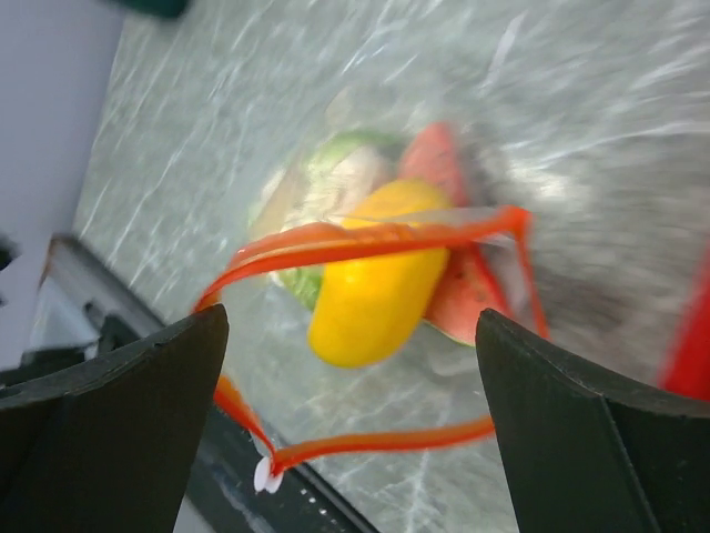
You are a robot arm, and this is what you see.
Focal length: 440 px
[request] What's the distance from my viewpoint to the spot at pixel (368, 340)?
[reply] 24 centimeters
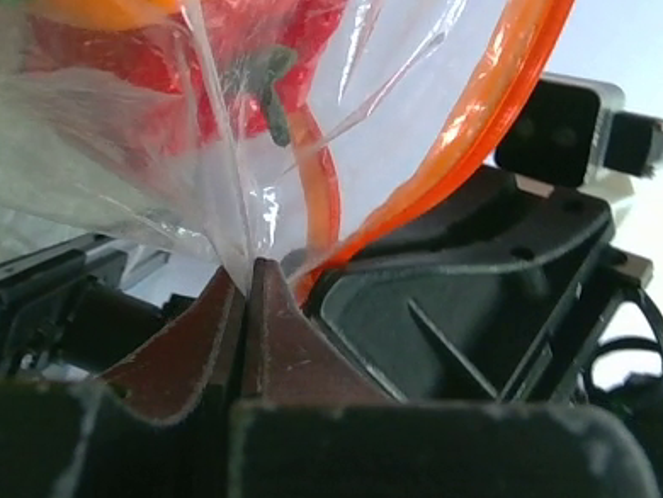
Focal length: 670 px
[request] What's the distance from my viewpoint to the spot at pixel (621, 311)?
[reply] 24 centimeters
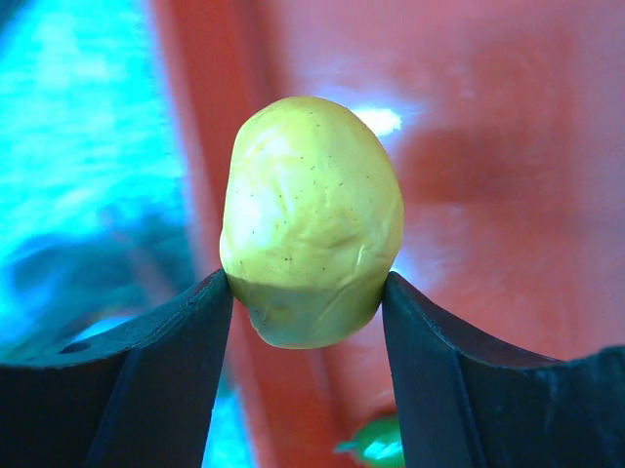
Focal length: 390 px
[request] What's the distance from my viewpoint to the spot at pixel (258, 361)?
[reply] 25 centimeters
